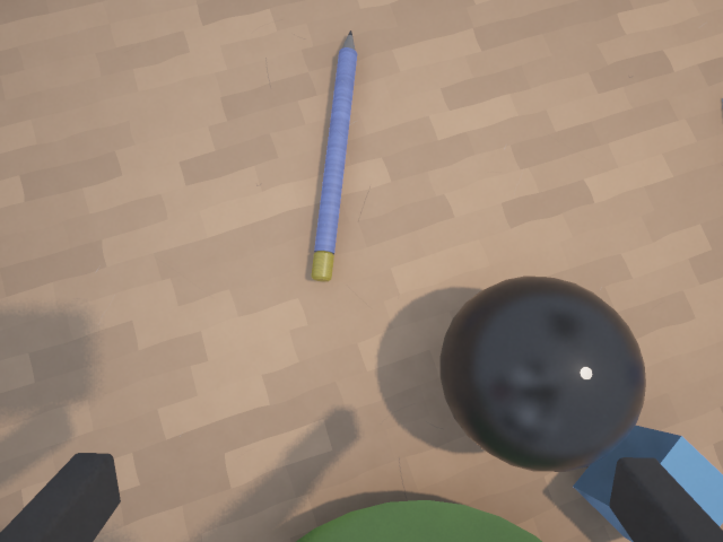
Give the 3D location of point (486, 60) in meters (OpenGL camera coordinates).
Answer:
(0.061, 0.103, -0.219)

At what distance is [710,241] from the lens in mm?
208

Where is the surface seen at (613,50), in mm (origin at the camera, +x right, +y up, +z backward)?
(127, 111, -225)

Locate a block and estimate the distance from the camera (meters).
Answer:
(670,457), 0.157 meters

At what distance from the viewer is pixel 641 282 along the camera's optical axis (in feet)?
0.664

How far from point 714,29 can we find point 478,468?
0.818ft

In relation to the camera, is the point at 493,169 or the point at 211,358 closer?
the point at 211,358

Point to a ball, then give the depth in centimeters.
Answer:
(542, 374), 12.8 centimeters

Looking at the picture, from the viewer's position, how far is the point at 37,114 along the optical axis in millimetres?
202

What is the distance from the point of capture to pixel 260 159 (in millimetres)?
203

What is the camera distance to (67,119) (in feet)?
0.662

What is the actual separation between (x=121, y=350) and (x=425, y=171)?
6.01 inches

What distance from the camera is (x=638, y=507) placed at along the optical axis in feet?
0.256

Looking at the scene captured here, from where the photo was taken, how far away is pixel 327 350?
189mm

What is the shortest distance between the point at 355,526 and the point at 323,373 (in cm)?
5.8

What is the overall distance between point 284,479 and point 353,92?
0.171 metres

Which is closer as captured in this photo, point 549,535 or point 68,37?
point 549,535

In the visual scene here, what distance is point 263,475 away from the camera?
17.9cm

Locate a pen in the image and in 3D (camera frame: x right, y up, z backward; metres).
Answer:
[334,163], at (-0.012, 0.047, -0.196)

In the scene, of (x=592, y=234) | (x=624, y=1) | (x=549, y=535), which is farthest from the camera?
(x=624, y=1)
